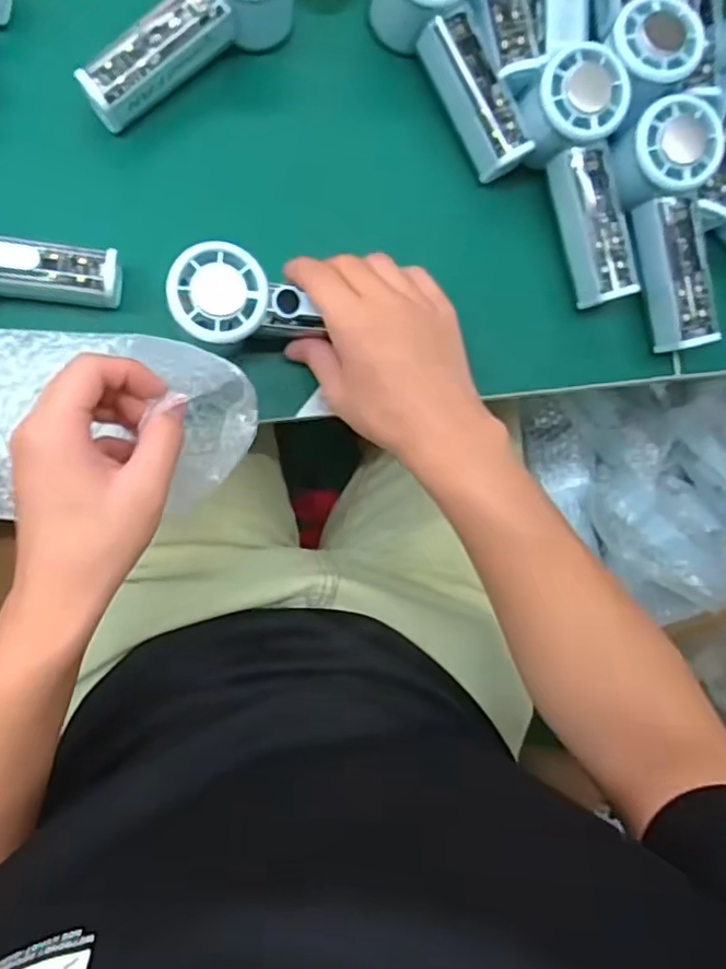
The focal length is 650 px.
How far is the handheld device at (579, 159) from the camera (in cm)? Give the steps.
Edge pixels: (574, 43), (585, 309)
Actual span ≈ 17.5 cm
Span in the image = √((585 − 574)² + (309 − 43)²) = 266 px
Depth = focal length × actual span ÷ span in the image = 650 × 17.5 ÷ 266 = 42.8 cm
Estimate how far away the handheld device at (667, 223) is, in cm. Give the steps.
Edge pixels: (667, 95), (667, 352)
Actual span ≈ 16.9 cm
Span in the image = 352 − 95 = 257 px
Depth = focal length × actual span ÷ span in the image = 650 × 16.9 ÷ 257 = 42.7 cm
